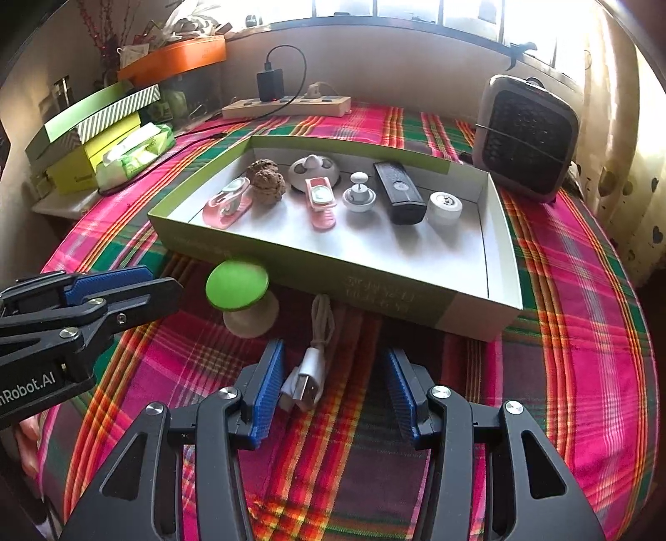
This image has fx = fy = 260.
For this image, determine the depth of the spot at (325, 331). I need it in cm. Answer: 12.9
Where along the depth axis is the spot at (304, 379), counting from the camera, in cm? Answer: 10.3
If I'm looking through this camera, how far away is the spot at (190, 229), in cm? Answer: 13.7
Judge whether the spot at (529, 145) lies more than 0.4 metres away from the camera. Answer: no
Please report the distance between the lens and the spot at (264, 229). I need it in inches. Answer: 7.2
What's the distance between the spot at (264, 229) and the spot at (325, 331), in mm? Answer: 96
